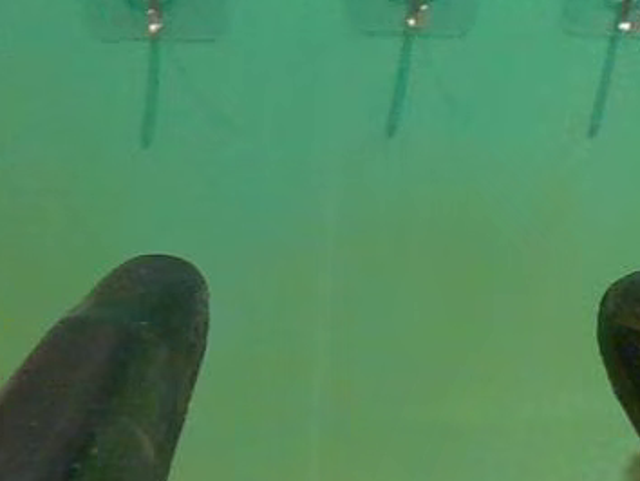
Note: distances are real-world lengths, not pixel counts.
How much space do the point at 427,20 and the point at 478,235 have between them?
0.109 meters

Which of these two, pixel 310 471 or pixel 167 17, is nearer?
pixel 167 17

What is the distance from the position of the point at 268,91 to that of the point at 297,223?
0.216 ft

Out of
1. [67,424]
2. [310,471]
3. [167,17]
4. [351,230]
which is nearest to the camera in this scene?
[67,424]

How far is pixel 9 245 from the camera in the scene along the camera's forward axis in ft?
1.136

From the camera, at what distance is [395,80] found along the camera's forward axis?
31.1 centimetres

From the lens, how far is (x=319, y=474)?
1.439 feet

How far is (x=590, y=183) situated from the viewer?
0.340 meters

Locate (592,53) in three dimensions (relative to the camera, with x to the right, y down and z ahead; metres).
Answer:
(0.117, -0.081, 0.309)

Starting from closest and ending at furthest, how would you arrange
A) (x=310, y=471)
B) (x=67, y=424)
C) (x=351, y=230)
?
(x=67, y=424)
(x=351, y=230)
(x=310, y=471)

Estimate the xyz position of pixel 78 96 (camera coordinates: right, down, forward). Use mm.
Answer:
(-101, -60, 309)

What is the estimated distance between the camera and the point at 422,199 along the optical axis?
1.118ft

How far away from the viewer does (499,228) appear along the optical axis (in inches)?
13.80

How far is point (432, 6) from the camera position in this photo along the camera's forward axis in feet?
0.971

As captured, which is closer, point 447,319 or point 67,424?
point 67,424

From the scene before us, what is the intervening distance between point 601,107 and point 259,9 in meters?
0.157

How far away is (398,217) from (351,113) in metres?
0.058

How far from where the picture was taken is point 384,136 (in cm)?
32.4

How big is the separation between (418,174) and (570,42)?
87mm

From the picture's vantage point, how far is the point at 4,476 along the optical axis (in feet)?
0.194

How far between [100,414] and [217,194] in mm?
274

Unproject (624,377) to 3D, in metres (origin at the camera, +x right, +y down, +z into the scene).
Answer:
(0.039, 0.018, 0.092)

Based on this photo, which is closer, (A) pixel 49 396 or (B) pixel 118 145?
(A) pixel 49 396
